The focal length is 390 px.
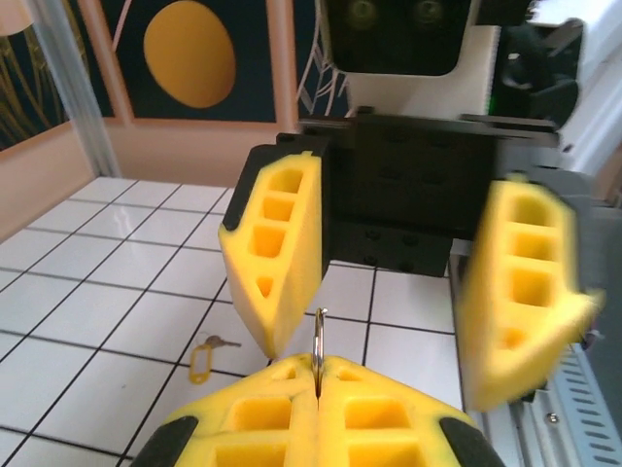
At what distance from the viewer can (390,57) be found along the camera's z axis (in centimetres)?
12.2

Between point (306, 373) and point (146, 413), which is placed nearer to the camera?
point (306, 373)

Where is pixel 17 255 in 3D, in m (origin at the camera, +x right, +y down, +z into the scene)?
(-0.454, 0.031, 0.591)

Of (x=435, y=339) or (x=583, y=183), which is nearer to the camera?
(x=583, y=183)

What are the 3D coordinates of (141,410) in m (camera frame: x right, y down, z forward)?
(-0.166, 0.172, 0.376)

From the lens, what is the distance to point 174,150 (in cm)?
80.8

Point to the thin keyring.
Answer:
(318,336)

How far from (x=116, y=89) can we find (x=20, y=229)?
1.042 feet

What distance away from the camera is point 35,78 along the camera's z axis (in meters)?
0.695

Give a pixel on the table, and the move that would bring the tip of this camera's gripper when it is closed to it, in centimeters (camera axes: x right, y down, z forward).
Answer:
[97,255], offset (-32.5, -0.4, 49.1)

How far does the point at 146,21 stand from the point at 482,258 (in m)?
0.754

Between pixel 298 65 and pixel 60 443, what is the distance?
61.2 centimetres

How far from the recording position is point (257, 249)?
0.394 ft

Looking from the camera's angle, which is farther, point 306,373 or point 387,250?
point 387,250

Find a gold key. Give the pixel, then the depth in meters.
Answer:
(206, 353), 0.430 meters

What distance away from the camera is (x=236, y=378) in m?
0.402

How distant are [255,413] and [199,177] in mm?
804

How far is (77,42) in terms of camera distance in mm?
720

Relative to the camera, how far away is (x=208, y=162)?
805 mm

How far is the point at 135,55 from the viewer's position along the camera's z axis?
71.3 cm
